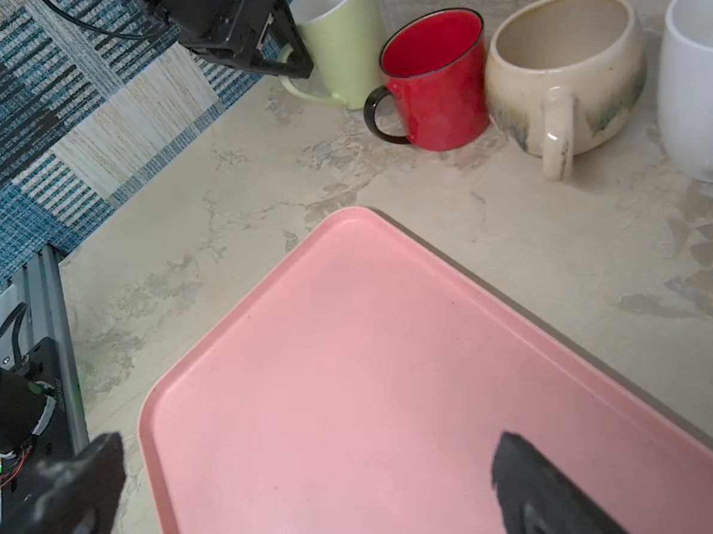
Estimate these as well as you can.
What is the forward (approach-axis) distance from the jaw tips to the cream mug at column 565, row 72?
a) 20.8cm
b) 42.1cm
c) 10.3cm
a
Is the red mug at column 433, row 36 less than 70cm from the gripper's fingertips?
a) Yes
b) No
a
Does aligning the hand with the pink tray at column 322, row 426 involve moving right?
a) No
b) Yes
b
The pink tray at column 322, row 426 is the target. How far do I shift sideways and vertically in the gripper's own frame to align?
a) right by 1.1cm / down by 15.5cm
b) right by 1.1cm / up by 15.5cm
a
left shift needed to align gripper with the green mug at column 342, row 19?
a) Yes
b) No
b
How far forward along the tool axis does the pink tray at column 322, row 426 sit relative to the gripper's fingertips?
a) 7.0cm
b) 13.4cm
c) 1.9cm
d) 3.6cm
b
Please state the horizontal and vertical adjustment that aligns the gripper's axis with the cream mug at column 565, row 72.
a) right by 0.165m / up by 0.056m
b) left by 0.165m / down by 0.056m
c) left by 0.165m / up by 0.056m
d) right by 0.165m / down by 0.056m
a
